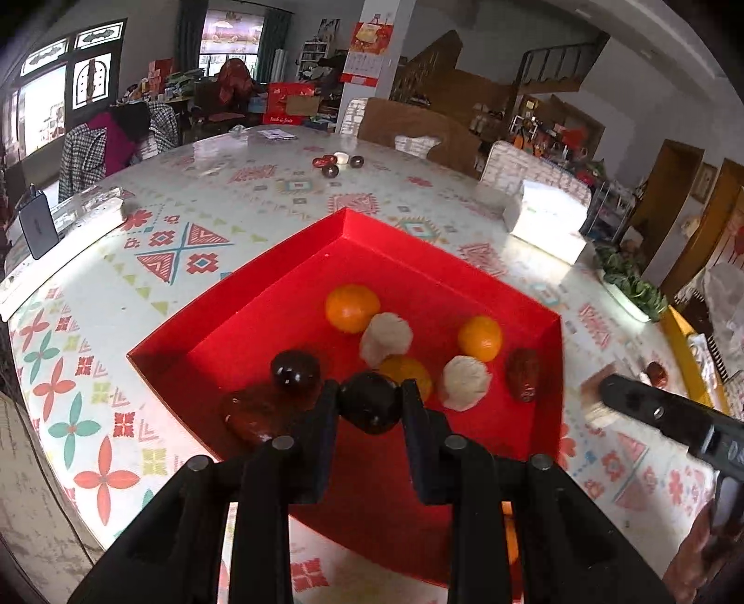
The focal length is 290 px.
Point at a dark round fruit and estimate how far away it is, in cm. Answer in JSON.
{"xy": [371, 402], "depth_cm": 10.4}
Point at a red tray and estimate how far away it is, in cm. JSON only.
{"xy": [261, 298], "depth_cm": 20.2}
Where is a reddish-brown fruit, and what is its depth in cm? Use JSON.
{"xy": [522, 374], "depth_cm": 18.1}
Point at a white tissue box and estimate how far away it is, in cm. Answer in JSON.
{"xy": [547, 221], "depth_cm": 37.1}
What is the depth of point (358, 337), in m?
0.195
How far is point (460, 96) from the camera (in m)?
2.827
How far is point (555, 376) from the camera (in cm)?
17.5
